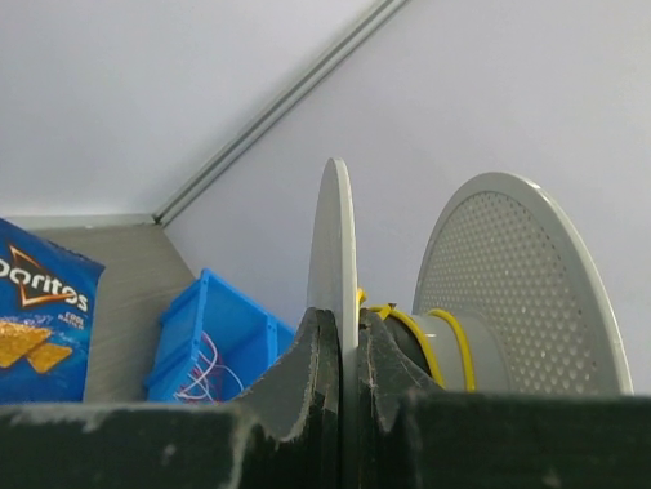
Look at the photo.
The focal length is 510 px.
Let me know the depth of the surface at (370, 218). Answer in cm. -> 93.9 centimetres
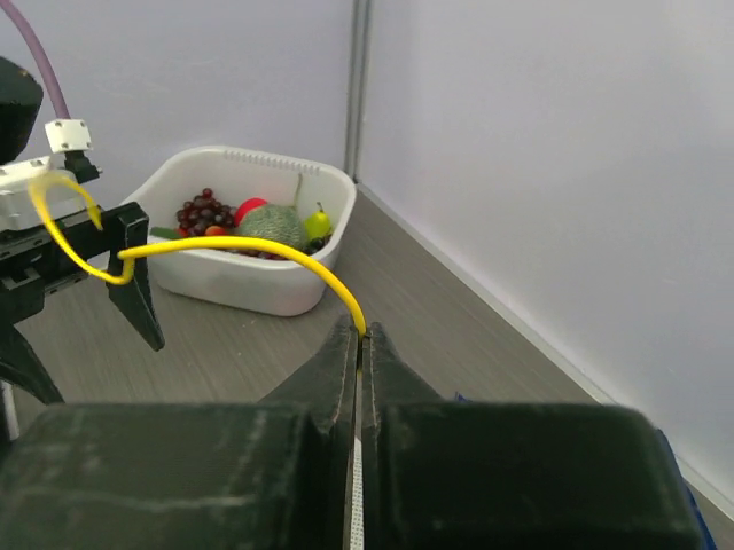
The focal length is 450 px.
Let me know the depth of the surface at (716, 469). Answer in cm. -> 60.3 centimetres
